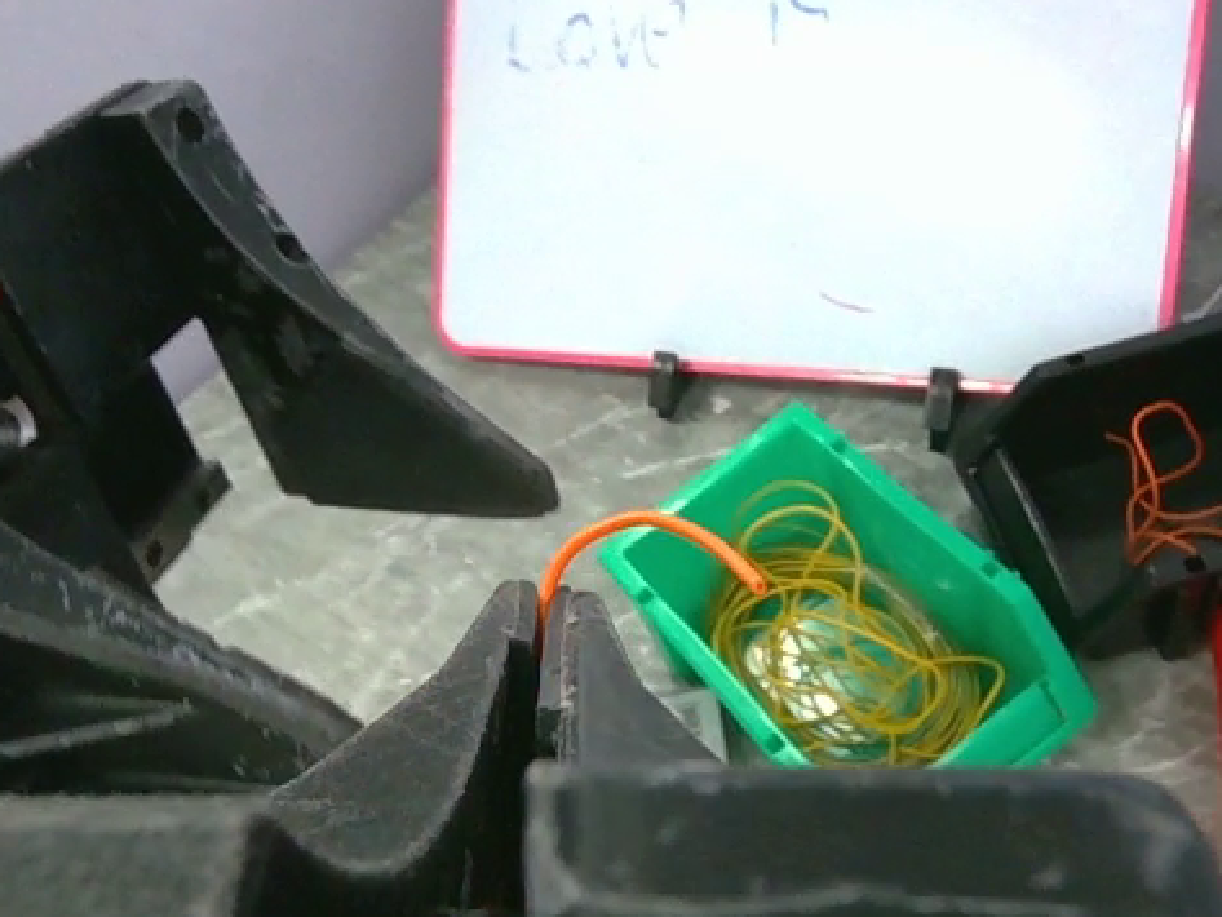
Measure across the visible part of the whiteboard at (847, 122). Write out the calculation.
Physical span ≈ 41.3 cm
Opposite edges: (445, 122), (1189, 122)
Apparent span = 1189 − 445 = 744 px
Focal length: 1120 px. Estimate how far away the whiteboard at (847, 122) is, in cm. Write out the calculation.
Depth = focal length × physical span / apparent span = 1120 × 41.3 / 744 = 62.2 cm
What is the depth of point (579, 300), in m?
0.660
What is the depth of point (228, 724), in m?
0.188
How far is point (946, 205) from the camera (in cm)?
55.4
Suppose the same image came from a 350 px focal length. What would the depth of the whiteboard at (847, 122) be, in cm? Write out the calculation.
Depth = focal length × physical span / apparent span = 350 × 41.3 / 744 = 19.4 cm
